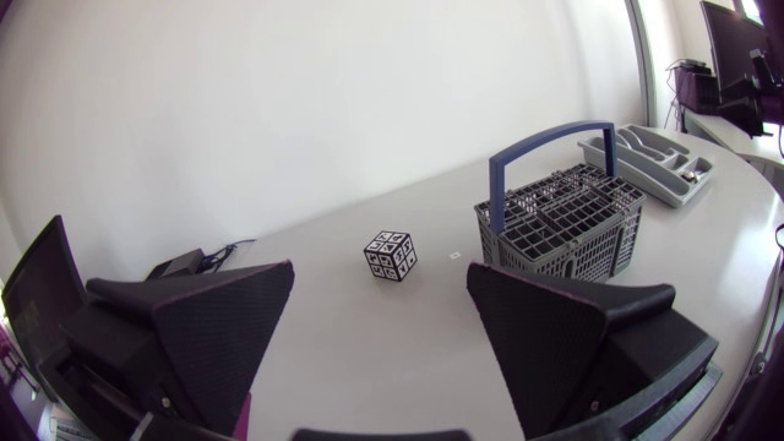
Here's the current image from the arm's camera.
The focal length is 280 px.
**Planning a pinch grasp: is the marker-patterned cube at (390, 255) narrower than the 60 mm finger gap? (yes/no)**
No

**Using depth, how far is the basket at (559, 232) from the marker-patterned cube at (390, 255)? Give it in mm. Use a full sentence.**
A string stretched from the basket at (559, 232) to the marker-patterned cube at (390, 255) would measure 260 mm.

